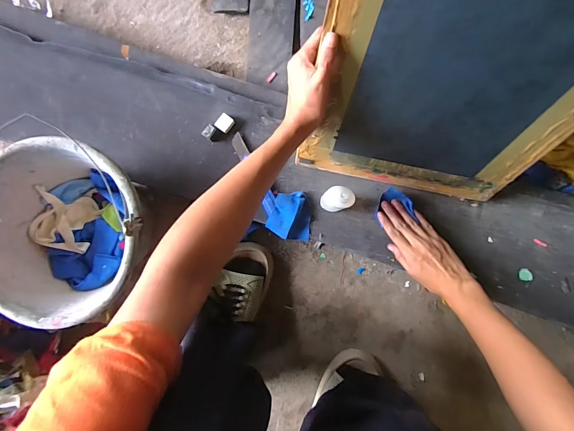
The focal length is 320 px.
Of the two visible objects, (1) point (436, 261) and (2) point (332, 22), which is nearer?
(2) point (332, 22)

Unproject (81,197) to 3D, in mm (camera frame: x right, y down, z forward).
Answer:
(-358, -31, 560)

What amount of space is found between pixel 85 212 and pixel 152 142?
17.4 cm

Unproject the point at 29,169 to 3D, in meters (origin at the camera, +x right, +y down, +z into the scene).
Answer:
(-0.382, -0.069, 0.476)

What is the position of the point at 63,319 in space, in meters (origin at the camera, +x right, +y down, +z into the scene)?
(-0.307, 0.143, 0.440)

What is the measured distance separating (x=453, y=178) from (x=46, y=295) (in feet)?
2.059

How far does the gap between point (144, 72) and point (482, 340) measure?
625mm

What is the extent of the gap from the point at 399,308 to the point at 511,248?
20.7 centimetres

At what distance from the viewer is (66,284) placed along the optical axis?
523 millimetres

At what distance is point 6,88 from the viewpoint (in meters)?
0.549

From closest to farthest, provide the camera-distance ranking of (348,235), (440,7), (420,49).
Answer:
(440,7)
(420,49)
(348,235)

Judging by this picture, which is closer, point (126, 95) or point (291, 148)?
point (291, 148)

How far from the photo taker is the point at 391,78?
348 millimetres

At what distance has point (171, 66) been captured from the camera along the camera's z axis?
0.541 meters

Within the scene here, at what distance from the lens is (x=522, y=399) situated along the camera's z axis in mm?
310

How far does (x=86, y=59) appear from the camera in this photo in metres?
0.540

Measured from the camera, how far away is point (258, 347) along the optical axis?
580 millimetres

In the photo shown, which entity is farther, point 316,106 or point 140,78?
point 140,78

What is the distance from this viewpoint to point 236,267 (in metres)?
0.542

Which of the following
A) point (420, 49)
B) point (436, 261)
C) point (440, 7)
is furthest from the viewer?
point (436, 261)

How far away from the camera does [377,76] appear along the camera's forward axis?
349 mm

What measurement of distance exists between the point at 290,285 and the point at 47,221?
42.2cm

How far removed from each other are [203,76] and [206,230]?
1.167 ft
